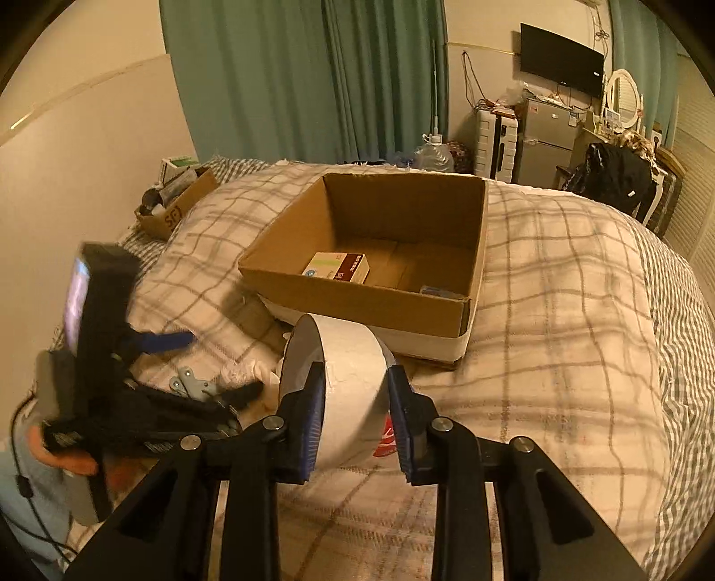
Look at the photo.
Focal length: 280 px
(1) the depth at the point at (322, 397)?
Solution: 9.6 centimetres
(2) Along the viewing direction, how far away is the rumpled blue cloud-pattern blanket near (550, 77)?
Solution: no rumpled blue cloud-pattern blanket visible
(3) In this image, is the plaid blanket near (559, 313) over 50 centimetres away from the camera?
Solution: nope
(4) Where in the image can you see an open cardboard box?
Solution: (358, 295)
